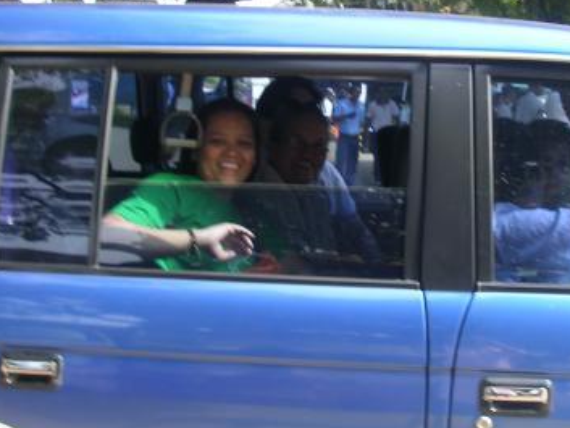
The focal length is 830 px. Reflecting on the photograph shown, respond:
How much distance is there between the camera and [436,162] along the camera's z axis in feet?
6.75

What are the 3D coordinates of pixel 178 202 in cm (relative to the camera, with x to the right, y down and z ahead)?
(-30, -3, 239)

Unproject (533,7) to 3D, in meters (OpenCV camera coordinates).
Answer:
(2.66, -2.21, 8.60)

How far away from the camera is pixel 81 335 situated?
2100 millimetres

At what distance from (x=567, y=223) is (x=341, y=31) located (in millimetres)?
789

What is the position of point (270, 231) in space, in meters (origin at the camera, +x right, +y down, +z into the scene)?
(-0.04, 0.05, 2.28)

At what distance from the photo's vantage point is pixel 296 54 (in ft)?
6.93

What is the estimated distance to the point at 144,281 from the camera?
7.00 feet

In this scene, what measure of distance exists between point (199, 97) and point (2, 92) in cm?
54

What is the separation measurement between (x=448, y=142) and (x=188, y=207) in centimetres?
77

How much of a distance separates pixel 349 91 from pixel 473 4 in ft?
23.9

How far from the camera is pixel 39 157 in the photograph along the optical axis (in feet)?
7.40

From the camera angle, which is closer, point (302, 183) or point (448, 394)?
point (448, 394)

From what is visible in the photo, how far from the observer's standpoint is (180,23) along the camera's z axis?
85.6 inches

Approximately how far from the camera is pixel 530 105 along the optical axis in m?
2.12

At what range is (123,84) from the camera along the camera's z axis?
2.21 meters

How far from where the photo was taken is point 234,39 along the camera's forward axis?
2127mm

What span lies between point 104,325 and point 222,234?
1.31ft

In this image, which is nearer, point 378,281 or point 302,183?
point 378,281

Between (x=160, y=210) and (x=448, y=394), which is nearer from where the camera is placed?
(x=448, y=394)

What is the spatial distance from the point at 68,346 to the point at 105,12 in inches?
34.3
